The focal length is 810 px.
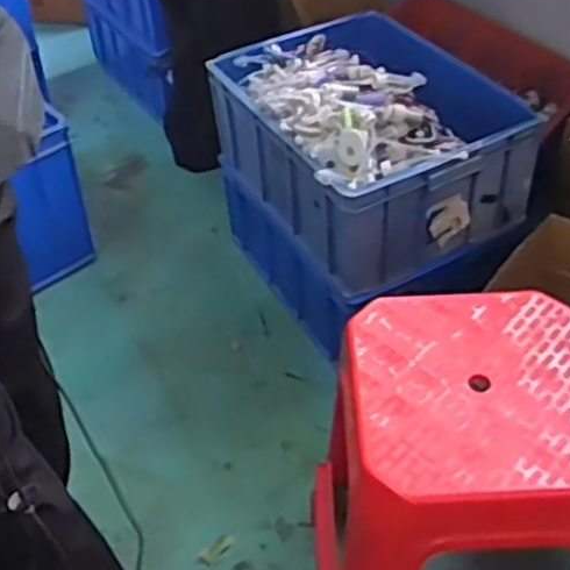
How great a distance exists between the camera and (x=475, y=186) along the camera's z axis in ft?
4.19

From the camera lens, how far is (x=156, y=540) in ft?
4.26

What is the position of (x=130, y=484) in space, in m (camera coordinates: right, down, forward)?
(-0.243, 0.309, 1.332)

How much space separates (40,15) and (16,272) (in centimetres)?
186.8

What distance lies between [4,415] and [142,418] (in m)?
0.51

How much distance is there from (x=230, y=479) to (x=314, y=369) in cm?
25.0

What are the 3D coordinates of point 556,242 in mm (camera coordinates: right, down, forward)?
(440, -70, 1304)

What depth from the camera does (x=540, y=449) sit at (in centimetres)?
85.8

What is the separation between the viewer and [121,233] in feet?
6.00

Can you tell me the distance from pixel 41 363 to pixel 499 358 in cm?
58.0

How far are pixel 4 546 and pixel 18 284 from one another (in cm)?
28.8

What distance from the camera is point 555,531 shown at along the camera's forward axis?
84.6 cm

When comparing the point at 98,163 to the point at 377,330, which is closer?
the point at 377,330

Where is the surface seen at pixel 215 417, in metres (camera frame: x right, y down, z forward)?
(-0.116, 0.216, 1.397)

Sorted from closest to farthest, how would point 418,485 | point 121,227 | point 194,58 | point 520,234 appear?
point 418,485
point 520,234
point 194,58
point 121,227

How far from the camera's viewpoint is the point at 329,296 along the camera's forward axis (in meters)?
1.38

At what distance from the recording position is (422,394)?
0.91 m

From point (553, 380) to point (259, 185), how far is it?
72.4 centimetres

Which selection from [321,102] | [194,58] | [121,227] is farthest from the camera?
[121,227]

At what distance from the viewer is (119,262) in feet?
5.84

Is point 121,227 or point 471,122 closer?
point 471,122

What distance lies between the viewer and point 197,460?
53.36 inches

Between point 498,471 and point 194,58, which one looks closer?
point 498,471
